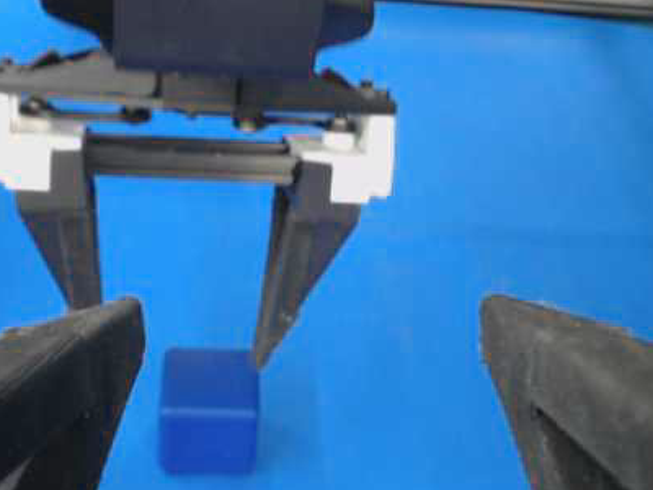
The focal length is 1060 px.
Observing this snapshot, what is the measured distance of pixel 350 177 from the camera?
32.9cm

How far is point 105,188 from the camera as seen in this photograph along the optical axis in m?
0.561

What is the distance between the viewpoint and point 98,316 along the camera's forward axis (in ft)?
0.464

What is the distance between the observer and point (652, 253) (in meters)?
0.573

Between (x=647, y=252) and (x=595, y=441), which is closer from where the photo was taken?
(x=595, y=441)

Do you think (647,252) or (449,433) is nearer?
(449,433)

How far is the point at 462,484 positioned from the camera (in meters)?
0.442

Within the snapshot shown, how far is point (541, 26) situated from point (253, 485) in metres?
0.435

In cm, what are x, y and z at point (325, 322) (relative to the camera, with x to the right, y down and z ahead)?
(0.0, 3.7, 50.5)

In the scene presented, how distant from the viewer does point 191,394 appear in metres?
0.409

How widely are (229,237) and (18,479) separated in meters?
0.418

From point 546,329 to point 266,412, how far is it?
0.336m

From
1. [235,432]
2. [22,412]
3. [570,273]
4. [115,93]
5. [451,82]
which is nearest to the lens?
[22,412]

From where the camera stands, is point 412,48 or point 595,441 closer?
point 595,441

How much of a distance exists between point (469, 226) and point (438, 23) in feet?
0.688

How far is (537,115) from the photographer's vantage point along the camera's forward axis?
2.158ft

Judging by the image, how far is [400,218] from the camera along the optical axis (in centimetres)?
57.0

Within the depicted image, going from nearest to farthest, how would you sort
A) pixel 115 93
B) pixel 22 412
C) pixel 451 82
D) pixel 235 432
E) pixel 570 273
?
pixel 22 412 < pixel 115 93 < pixel 235 432 < pixel 570 273 < pixel 451 82

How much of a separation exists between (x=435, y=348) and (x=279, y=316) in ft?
0.505

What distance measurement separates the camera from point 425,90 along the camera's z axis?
2.177 feet

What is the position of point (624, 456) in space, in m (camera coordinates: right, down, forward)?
(0.030, 0.021, 0.107)

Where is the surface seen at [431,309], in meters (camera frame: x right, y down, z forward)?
(0.052, 0.032, 0.520)

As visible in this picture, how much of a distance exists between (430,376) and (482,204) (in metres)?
0.135
